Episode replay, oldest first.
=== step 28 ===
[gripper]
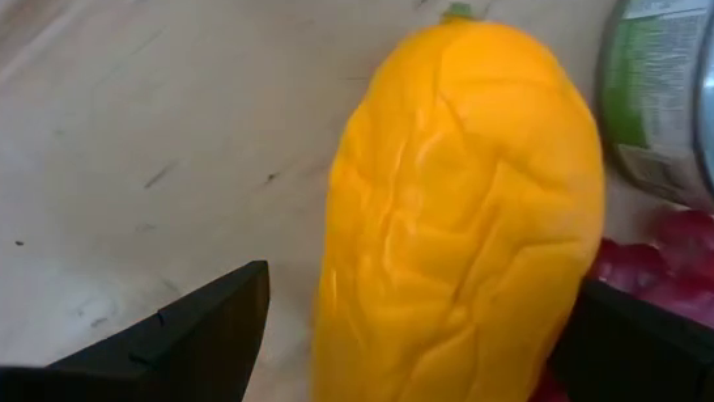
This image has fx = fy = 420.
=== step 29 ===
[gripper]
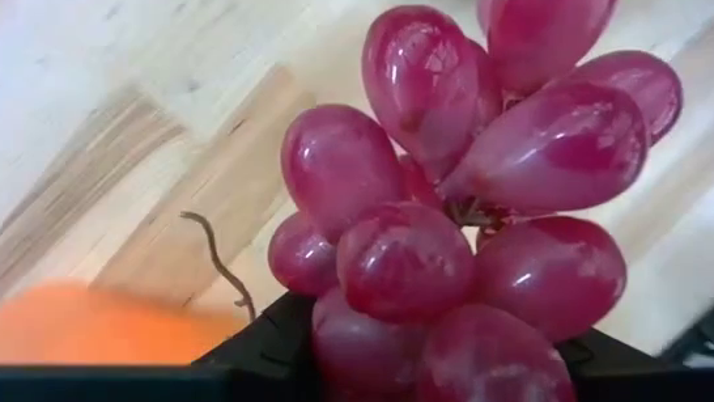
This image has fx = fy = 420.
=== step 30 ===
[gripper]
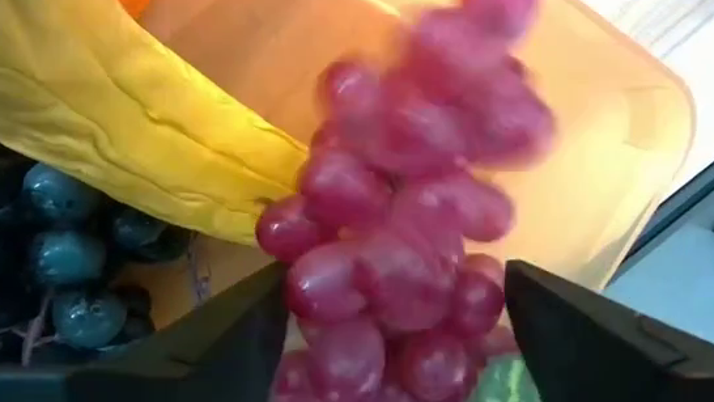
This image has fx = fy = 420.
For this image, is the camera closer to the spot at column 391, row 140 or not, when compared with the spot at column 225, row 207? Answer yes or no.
yes
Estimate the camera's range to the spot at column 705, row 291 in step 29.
The spot at column 705, row 291 in step 29 sits 24.1 centimeters from the camera.
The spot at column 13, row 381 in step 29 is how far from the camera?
The spot at column 13, row 381 in step 29 has a depth from the camera of 3.5 centimeters.
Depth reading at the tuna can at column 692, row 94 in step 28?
From where the picture was taken, the tuna can at column 692, row 94 in step 28 is about 9.3 centimeters away.
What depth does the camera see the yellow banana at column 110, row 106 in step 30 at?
The distance from the camera to the yellow banana at column 110, row 106 in step 30 comes out to 8.4 centimeters.
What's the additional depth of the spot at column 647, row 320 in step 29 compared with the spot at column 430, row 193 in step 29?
Along the optical axis, the spot at column 647, row 320 in step 29 is offset behind the spot at column 430, row 193 in step 29 by 16.6 centimeters.
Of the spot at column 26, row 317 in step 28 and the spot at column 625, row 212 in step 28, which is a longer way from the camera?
Given the spot at column 26, row 317 in step 28 and the spot at column 625, row 212 in step 28, the farther one from the lens is the spot at column 625, row 212 in step 28.
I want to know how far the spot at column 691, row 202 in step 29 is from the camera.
The estimated depth of the spot at column 691, row 202 in step 29 from the camera is 22.1 centimeters.
